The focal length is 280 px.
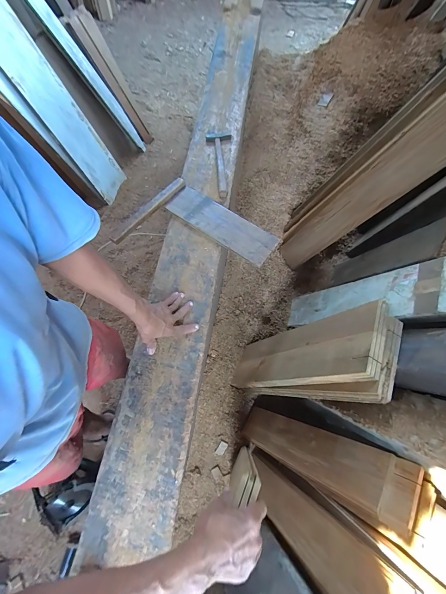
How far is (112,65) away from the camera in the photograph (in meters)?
1.552

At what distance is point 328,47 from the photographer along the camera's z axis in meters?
1.249

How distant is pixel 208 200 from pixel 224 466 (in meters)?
0.950

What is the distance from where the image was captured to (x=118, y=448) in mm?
621

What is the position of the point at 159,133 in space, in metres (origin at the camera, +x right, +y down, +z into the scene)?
(-0.436, -1.121, 1.896)

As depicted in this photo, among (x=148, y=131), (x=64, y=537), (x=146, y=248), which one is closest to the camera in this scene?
(x=64, y=537)

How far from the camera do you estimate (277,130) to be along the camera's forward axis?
4.376 ft

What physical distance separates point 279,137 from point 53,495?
68.05 inches

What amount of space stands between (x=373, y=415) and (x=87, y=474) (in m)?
1.015

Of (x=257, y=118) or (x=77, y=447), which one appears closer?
(x=77, y=447)

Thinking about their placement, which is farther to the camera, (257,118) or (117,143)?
(117,143)

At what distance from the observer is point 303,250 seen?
43.64 inches

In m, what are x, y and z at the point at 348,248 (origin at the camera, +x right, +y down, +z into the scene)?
(0.520, -0.201, 1.150)

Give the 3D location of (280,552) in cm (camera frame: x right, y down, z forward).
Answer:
(15.0, 66.8, 72.3)

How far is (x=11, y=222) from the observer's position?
0.966ft

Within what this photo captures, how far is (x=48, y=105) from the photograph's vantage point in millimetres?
1314

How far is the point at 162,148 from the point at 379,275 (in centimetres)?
166.5

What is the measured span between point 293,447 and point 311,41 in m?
2.811

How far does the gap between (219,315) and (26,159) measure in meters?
0.925

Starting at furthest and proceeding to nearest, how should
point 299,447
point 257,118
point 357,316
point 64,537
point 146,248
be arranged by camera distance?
point 146,248, point 257,118, point 64,537, point 299,447, point 357,316

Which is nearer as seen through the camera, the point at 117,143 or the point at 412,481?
the point at 412,481

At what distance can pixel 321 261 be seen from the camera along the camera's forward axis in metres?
1.193

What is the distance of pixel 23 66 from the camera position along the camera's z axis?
1209mm
